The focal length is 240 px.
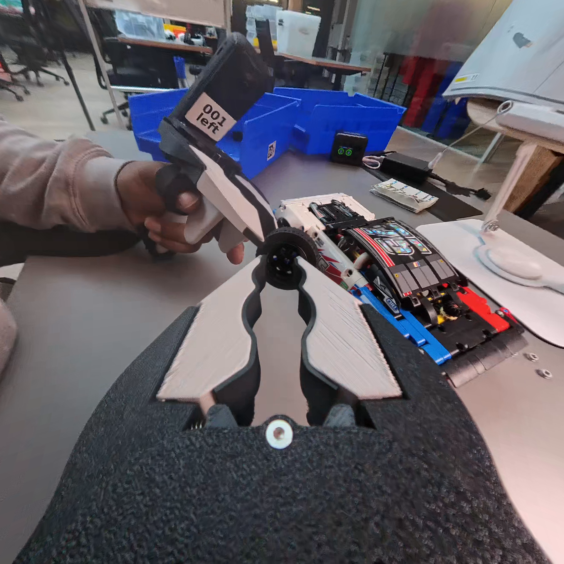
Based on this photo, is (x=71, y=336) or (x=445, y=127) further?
(x=445, y=127)

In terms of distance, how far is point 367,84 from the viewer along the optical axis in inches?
187.49

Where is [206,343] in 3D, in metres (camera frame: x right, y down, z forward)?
(-0.025, 0.020, 0.078)

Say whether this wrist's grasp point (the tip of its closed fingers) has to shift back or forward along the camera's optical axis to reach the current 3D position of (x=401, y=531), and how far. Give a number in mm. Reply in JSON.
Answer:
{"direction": "back", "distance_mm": 113}

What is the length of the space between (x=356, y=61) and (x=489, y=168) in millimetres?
3697

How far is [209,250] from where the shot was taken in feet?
0.96

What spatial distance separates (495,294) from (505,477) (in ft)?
0.66

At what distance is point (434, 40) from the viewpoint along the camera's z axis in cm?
349.2

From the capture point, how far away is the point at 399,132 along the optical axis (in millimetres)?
4070

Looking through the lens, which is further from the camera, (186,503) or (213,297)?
(213,297)

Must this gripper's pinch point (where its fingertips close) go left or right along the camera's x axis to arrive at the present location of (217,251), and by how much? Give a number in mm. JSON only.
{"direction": "left", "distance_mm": 80}

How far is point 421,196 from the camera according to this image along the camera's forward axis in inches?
17.79

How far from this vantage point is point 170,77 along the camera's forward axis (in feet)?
8.15

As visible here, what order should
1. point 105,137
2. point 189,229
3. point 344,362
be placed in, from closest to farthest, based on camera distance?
point 344,362 → point 189,229 → point 105,137

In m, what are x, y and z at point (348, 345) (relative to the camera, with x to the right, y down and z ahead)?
(0.022, 0.021, 0.078)

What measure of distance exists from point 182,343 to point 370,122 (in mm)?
703

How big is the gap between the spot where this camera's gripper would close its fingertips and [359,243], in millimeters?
97

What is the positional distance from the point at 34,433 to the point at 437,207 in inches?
23.20

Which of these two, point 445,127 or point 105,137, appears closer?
point 105,137

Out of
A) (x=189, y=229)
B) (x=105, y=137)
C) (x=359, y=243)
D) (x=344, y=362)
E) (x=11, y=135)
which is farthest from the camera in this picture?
(x=105, y=137)

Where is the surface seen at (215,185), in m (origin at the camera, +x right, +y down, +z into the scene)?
(-0.045, -0.065, 0.159)

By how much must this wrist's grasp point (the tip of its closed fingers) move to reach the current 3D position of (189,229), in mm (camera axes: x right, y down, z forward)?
(-73, -27, 35)

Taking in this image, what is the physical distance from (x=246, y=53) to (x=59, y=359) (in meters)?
0.28

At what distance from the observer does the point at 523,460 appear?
0.17 metres

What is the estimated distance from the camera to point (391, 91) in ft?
14.42

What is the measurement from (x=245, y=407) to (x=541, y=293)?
37.4cm

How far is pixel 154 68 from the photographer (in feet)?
7.77
